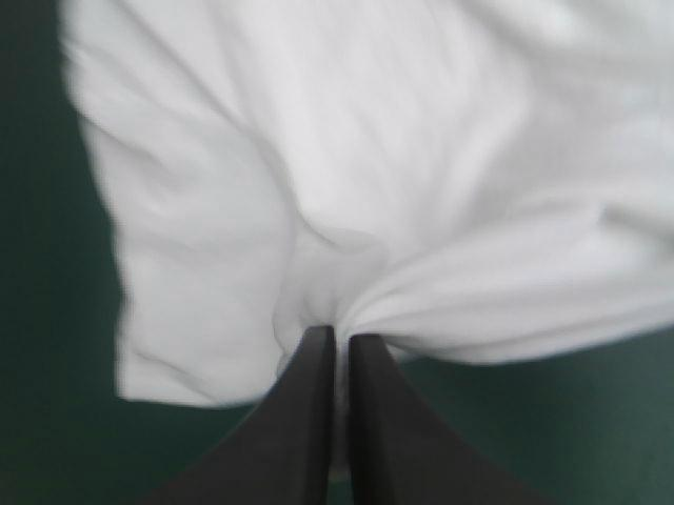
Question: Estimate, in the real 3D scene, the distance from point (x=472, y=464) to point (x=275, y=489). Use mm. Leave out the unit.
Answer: 26

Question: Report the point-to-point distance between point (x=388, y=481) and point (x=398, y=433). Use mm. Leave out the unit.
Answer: 13

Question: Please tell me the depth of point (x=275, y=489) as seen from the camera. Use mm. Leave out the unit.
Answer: 61

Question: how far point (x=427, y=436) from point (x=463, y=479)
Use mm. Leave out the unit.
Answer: 12

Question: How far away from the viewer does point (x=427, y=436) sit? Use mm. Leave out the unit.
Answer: 76

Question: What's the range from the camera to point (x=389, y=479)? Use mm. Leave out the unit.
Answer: 65

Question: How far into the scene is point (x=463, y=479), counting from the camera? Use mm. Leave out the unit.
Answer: 65

